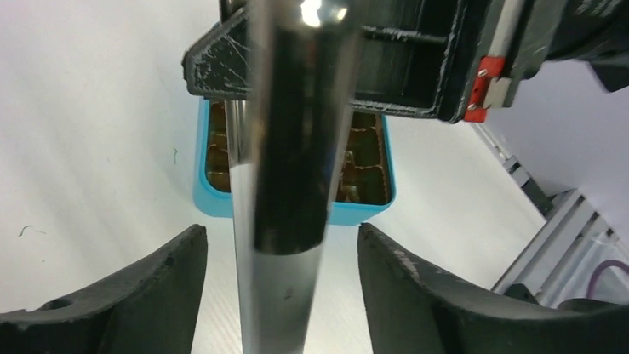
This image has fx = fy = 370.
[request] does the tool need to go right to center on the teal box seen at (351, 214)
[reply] yes
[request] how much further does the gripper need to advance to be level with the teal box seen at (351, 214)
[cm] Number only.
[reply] 12.1
